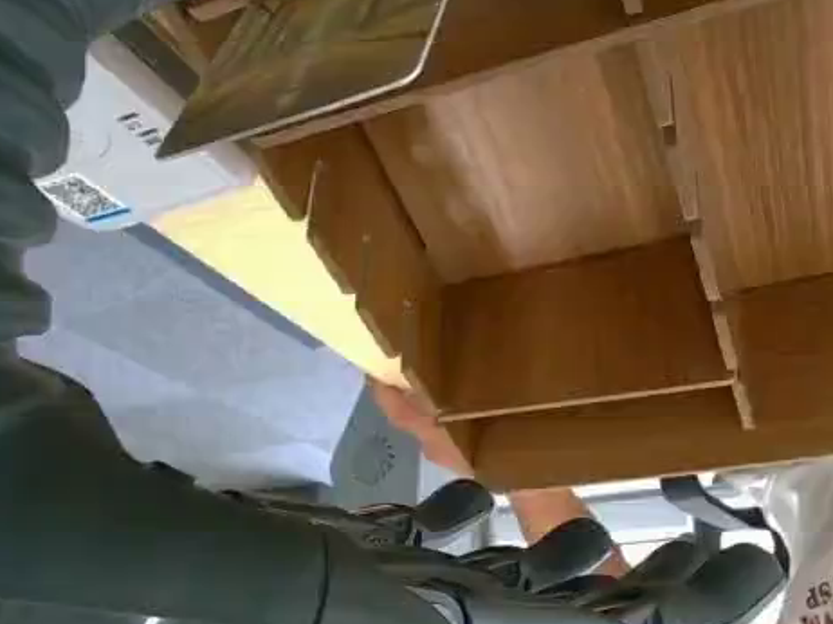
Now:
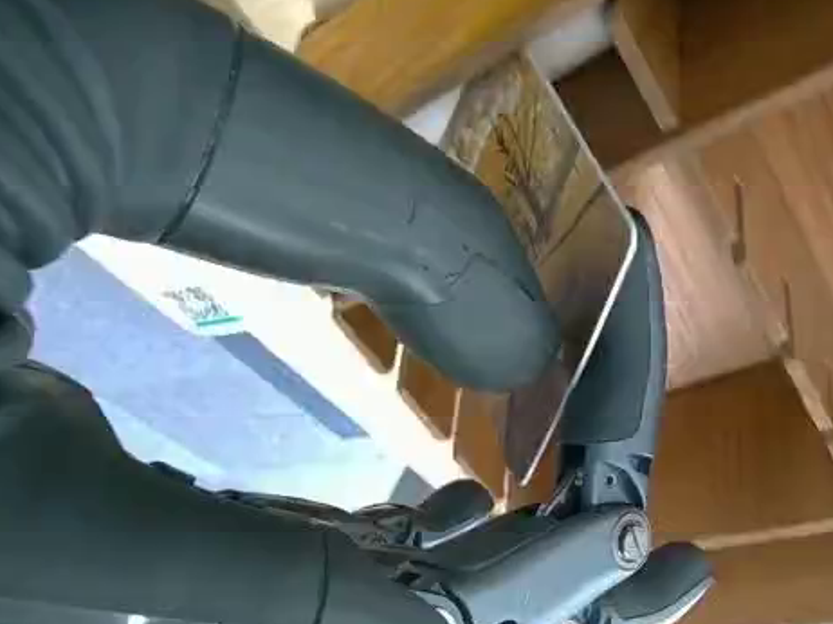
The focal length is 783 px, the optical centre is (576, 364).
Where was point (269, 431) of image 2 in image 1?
[235, 345]
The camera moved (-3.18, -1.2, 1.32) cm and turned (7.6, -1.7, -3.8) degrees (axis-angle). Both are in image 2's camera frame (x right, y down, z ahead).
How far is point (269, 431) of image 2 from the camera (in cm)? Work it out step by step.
Same point in image 1: (235, 345)
Lens distortion: small
With the camera's turn undone = (235, 345) rotated by (-7.6, 1.7, 3.8) degrees = (260, 427)
Parallax in x = 260 − 269 = -9 px, too small to triangulate
Depth by eye ≈ 215.0 cm
